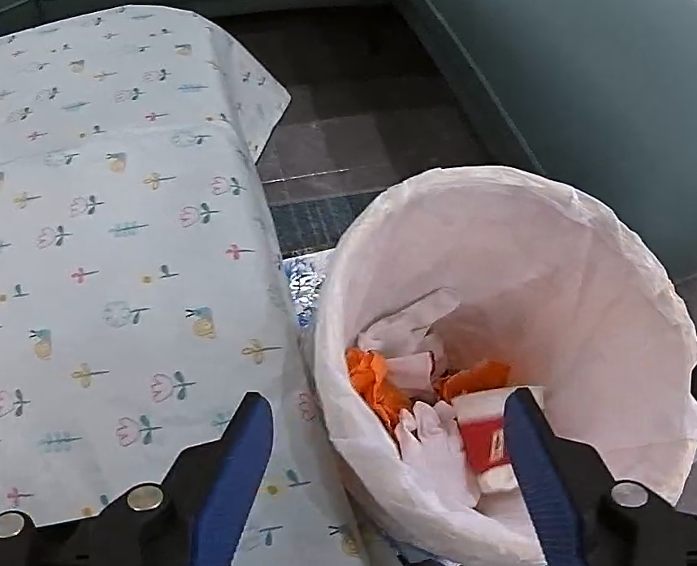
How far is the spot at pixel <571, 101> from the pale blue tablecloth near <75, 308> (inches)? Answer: 22.4 in or so.
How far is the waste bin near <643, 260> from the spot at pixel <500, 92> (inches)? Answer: 15.9 in or so.
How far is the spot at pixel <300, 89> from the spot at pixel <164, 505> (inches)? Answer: 41.3 in or so.
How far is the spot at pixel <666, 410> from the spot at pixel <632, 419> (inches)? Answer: 1.5 in or so.
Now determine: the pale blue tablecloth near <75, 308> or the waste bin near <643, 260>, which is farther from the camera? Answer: It would be the waste bin.
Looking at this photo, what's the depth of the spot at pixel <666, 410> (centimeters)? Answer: About 27.8 cm from the camera.
